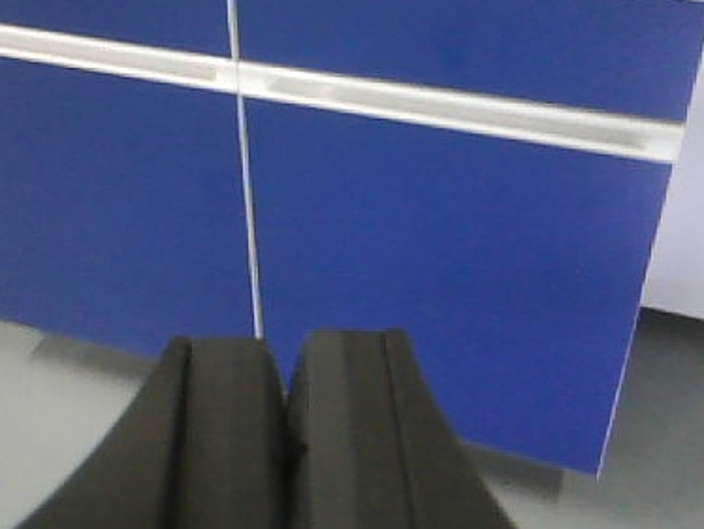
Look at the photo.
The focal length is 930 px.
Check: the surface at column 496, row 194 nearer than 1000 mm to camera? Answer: Yes.
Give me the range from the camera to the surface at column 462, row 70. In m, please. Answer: 0.776 m.
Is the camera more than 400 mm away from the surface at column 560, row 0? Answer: Yes.
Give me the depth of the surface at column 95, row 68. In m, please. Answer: 0.884 m.
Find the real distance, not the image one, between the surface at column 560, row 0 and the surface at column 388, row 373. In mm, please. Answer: 663 mm.
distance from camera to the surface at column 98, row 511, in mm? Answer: 80 mm.
